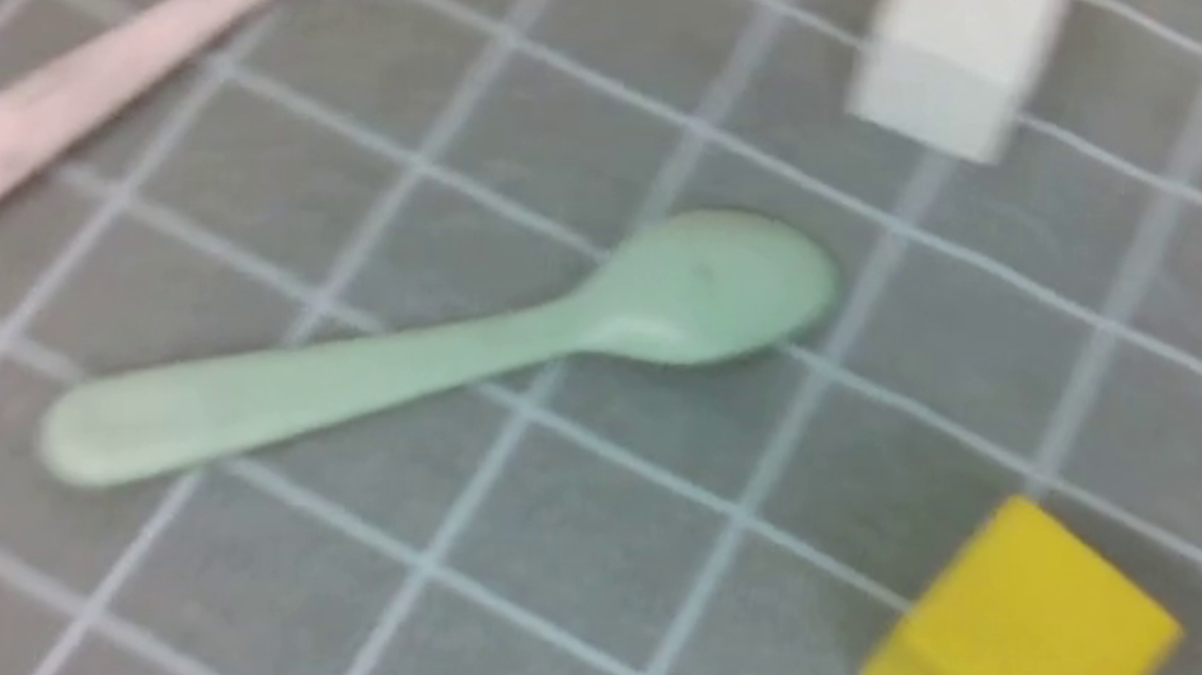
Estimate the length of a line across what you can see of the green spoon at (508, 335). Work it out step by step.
Real size ≈ 16.0 cm
Endpoints: (41, 452), (825, 256)
Size in the image = √((825 − 41)² + (452 − 256)²) = 808 px
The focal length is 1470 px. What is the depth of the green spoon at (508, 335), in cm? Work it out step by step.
Distance = focal length × real size / size in the image = 1470 × 16.0 / 808 = 29.1 cm
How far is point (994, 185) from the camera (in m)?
0.327
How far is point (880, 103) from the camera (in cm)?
32.5
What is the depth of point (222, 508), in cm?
28.5
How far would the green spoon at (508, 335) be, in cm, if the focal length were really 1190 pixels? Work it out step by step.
Distance = focal length × real size / size in the image = 1190 × 16.0 / 808 = 23.6 cm
